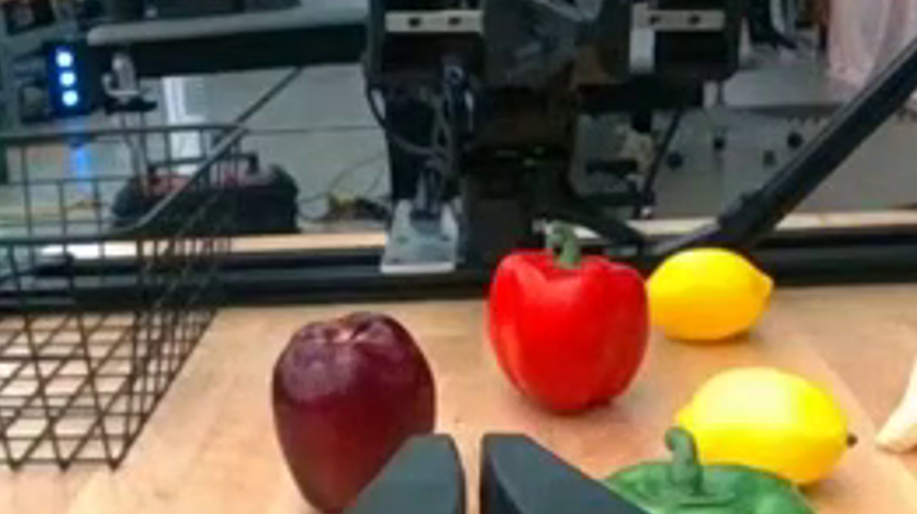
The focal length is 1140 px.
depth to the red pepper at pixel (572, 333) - 22 in.
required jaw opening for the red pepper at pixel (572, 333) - 3 in.
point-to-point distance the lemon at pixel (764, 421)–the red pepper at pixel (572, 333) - 4 in.
